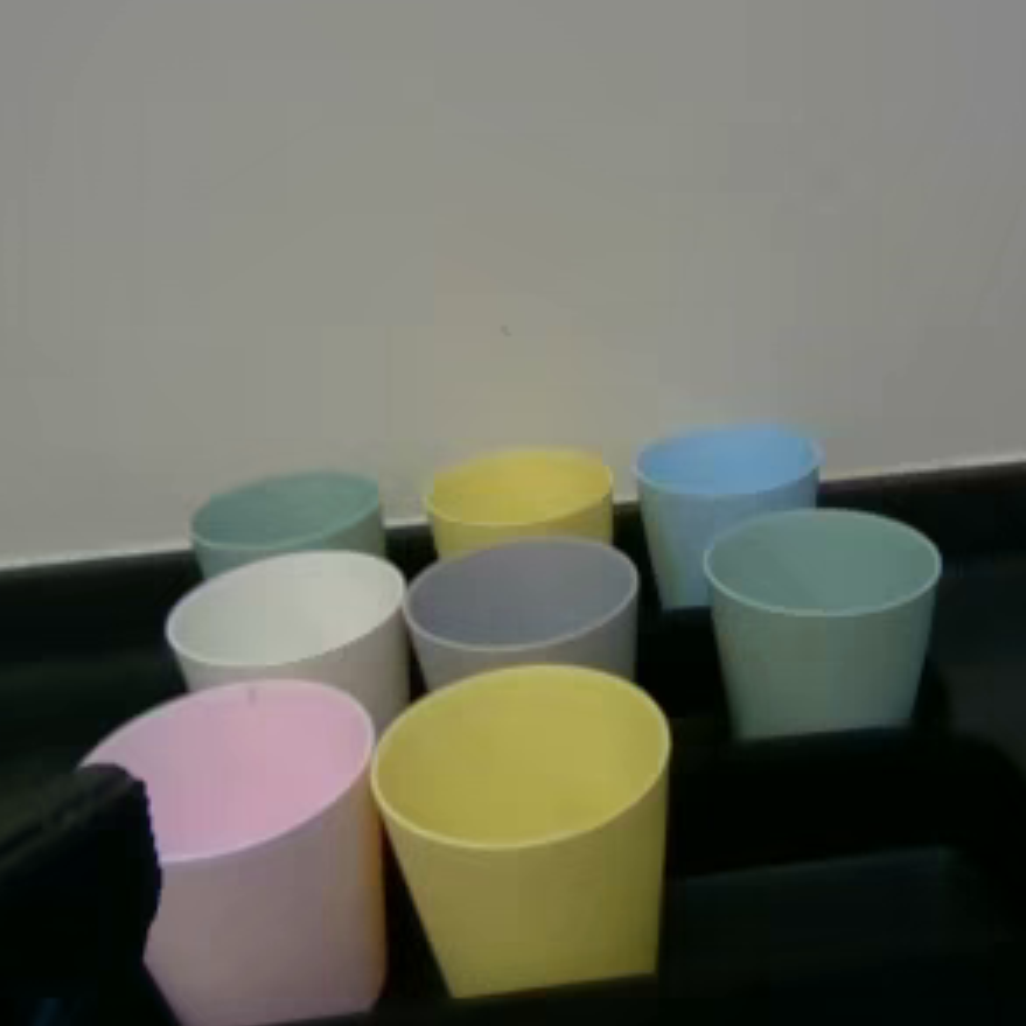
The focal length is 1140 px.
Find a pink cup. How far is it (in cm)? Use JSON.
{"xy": [257, 852], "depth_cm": 26.2}
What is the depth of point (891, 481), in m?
0.532
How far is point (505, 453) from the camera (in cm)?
49.3
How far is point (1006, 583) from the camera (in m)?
0.543
